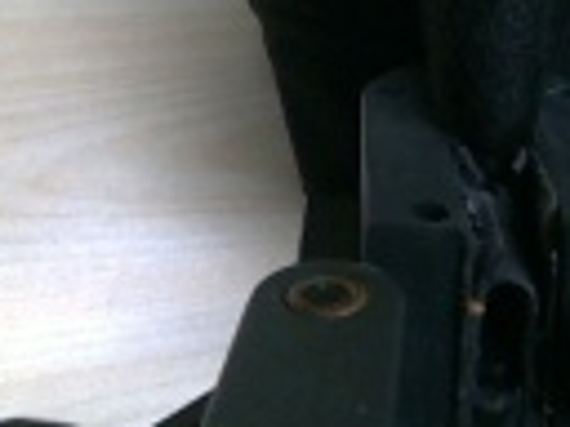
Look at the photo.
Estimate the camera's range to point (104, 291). 24.7 cm
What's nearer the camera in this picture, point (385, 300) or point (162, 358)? point (385, 300)
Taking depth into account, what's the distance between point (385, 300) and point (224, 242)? 18.0 cm
